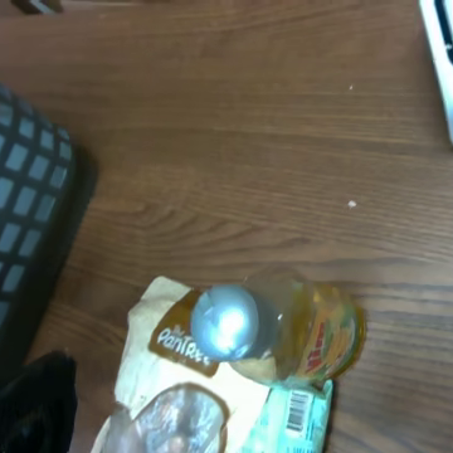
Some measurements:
Relative to the fingertips, the closer of the silver cap and the teal packet is the silver cap.
The distance from the fingertips to the bottle is 0.08 m.
